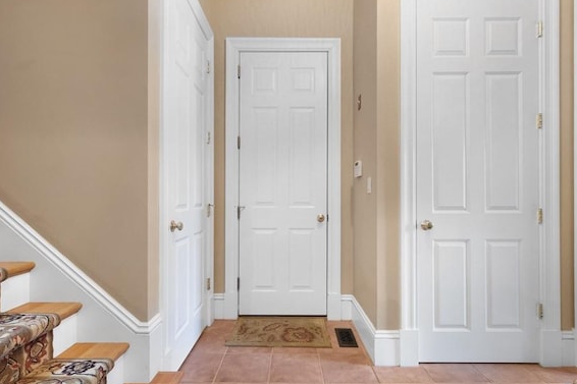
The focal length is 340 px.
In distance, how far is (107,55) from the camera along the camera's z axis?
1600 mm

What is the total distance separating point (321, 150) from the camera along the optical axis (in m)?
2.96

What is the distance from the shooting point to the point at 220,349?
90.8 inches

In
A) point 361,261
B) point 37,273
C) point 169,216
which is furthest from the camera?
point 361,261

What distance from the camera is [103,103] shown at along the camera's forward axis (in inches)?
63.0

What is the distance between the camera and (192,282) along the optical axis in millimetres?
2335

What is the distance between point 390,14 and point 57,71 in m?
1.88

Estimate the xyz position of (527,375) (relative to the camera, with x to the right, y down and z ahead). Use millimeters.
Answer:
(1413, 1085, 1973)

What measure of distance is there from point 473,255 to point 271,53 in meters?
2.25

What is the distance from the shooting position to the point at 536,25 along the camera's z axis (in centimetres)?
216

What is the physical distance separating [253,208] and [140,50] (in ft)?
5.33

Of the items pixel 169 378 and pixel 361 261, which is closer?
pixel 169 378

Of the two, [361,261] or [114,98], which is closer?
[114,98]

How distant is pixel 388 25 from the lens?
7.03ft

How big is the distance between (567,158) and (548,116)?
29 cm

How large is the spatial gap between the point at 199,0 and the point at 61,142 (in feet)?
5.15

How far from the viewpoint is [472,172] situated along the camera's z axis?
7.02ft

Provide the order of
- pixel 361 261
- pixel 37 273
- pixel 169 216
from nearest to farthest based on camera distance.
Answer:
pixel 37 273 → pixel 169 216 → pixel 361 261

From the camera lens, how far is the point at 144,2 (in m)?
1.61

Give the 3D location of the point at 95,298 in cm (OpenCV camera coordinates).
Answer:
(-88, 49, 155)

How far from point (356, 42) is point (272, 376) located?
2586mm

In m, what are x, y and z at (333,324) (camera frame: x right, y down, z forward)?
(0.38, 1.10, 2.79)

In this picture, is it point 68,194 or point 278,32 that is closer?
point 68,194
